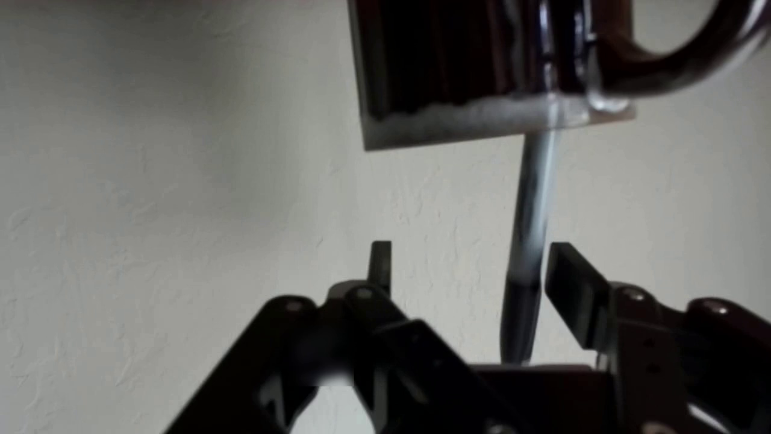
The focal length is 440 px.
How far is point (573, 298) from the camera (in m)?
0.14
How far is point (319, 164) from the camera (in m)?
0.27
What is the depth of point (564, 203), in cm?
32.7
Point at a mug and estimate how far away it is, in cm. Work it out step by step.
Location: (480, 68)
Edge pixels: (356, 74), (711, 74)
Apparent size = 711 − 356 = 355 px
Real size ≈ 7.4 cm
Depth = focal length × real size ÷ apparent size = 440 × 7.4 ÷ 355 = 9.2 cm
